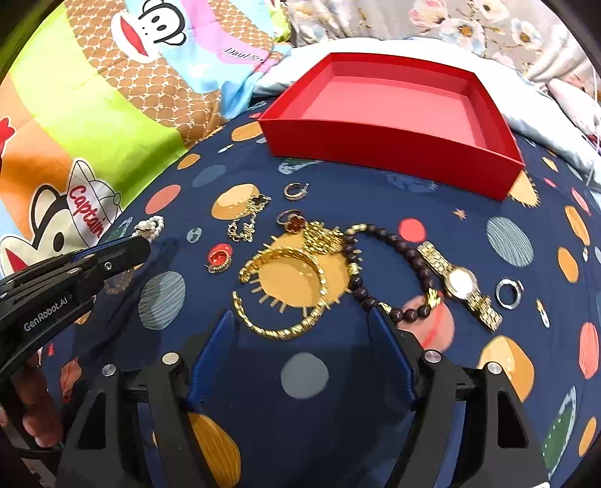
Prompt: Estimate the camera's range to the point at [199, 364].
A. 0.069 m B. 0.043 m
Response: A

Prompt: i need the depth for the point at [233, 347]
A. 0.123 m B. 0.220 m
Response: A

Prompt: Estimate how far from the lens the point at [276, 390] is.
A. 0.106 m B. 0.063 m
Response: A

Prompt: What's the camera's distance to the point at [346, 411]?
A. 0.094 m B. 0.139 m
Response: A

Prompt: Would you say the point at [120, 138] is behind the point at [261, 318], depth-wise, from the camera's view?
A. No B. Yes
Response: B

Prompt: So how far away from us is the point at [218, 163] in this picture?
A. 0.594 m B. 0.387 m C. 0.252 m
Response: C

Prompt: how far is the point at [120, 138] from the point at [199, 364] in real life
A. 0.333 m B. 0.188 m
Response: A

